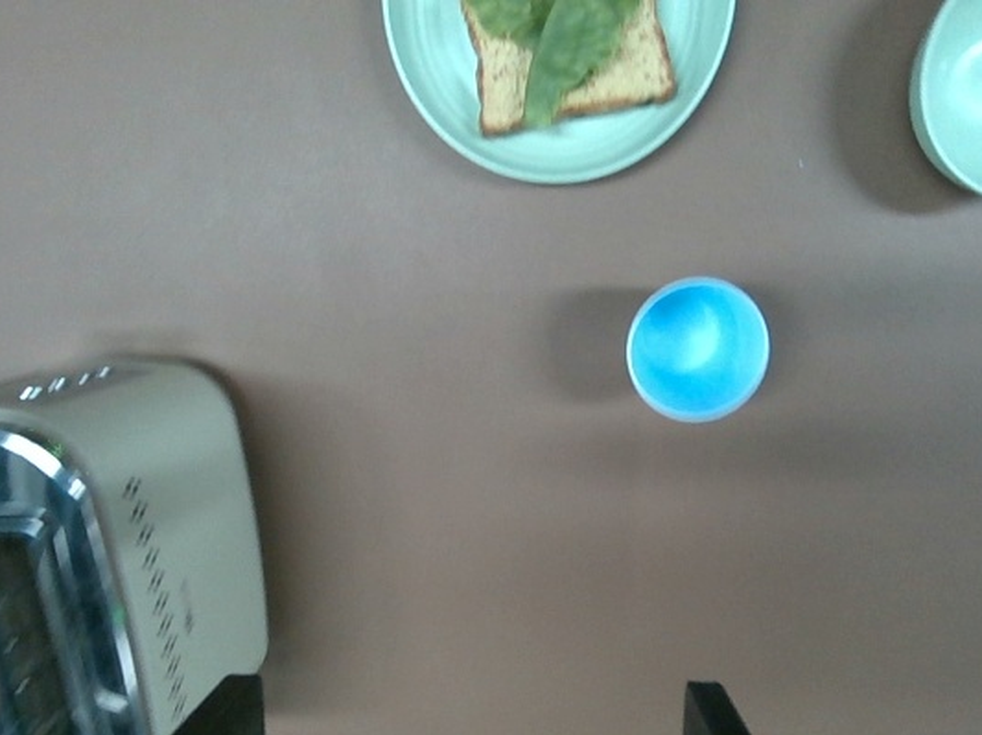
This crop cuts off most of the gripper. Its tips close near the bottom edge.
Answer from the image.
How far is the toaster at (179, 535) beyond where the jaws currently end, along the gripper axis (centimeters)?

23.9

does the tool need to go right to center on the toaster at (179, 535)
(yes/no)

No.

